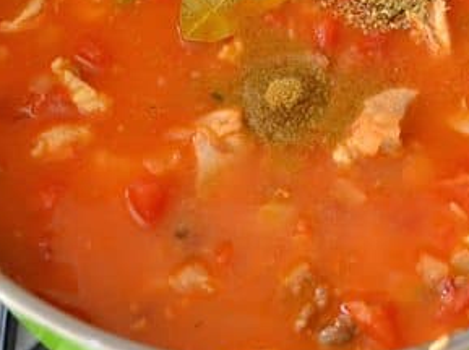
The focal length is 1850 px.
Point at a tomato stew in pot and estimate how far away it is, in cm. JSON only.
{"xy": [288, 55], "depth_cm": 69.2}
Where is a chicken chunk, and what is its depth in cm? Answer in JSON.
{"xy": [375, 127], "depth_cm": 66.4}
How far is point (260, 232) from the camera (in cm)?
65.0
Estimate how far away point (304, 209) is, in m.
0.655
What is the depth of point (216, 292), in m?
0.639
